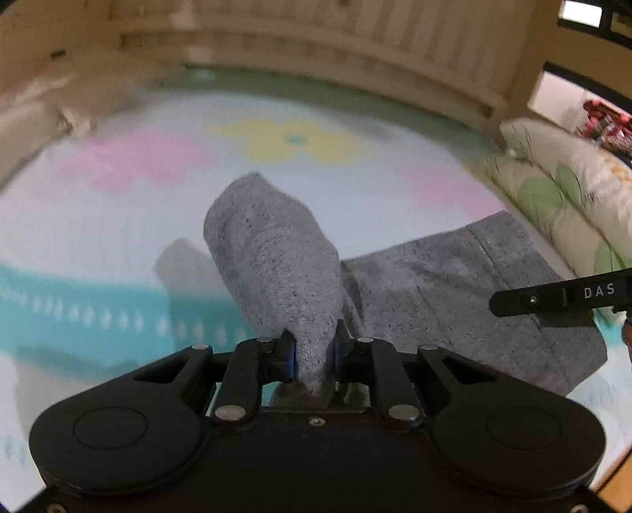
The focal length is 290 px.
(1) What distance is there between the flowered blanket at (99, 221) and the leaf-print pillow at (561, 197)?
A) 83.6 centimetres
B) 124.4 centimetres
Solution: A
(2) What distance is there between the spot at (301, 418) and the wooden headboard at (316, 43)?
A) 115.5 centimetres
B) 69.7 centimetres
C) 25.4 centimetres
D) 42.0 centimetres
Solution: A
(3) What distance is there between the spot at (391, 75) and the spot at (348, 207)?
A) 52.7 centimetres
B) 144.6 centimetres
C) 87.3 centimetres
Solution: C
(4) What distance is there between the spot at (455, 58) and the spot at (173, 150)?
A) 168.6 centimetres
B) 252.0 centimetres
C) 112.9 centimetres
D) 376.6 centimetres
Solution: C
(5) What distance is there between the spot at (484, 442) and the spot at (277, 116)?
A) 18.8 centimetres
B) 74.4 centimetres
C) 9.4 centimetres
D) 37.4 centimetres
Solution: B
